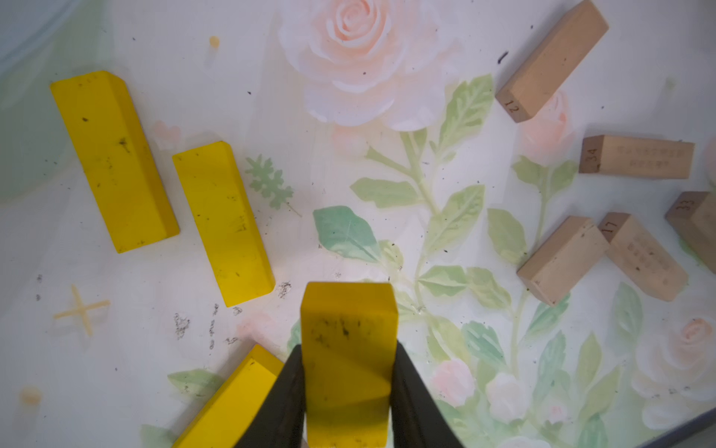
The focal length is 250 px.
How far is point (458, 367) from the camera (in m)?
0.195
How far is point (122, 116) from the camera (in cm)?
13.9
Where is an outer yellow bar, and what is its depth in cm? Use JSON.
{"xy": [112, 158], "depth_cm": 14.0}
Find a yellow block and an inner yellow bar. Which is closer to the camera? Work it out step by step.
Yellow block: at (348, 322), depth ~ 7.5 cm
Inner yellow bar: at (222, 221), depth ~ 15.0 cm
Depths: 7.5 < 15.0
Answer: yellow block
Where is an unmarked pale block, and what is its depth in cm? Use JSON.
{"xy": [561, 260], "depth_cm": 17.9}
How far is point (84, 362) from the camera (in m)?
0.163
